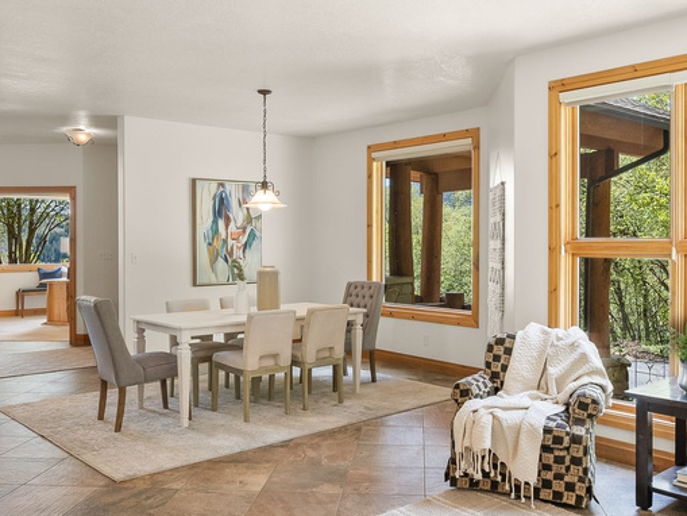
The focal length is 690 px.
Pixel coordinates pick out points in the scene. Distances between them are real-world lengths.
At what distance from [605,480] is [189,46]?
368 centimetres

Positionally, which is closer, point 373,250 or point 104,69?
point 104,69

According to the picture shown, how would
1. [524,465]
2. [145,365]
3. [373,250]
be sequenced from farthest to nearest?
[373,250] > [145,365] > [524,465]

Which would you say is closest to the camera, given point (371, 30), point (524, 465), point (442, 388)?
point (524, 465)

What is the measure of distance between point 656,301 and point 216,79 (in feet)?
11.8

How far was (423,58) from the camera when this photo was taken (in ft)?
16.0

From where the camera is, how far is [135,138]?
706 cm

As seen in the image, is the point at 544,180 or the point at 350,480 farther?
the point at 544,180

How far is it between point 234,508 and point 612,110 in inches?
128

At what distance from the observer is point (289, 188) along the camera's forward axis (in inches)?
331

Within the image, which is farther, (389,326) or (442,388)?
(389,326)

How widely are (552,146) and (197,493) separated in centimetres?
303

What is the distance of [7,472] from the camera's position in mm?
3995

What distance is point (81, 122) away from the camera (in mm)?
7339

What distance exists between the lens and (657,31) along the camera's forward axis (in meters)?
4.05

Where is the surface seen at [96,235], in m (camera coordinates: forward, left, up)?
(8.67, 3.04, 0.27)

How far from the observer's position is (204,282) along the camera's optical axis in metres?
7.58

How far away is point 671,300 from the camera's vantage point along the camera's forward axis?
407cm

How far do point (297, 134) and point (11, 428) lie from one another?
15.2ft

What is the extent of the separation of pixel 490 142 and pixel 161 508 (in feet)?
13.8

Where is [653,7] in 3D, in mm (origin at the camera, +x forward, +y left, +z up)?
(3775, -1706, 1372)

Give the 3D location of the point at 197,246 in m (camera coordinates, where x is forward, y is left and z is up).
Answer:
(7.50, 1.56, 0.12)

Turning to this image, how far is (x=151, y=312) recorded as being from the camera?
720cm
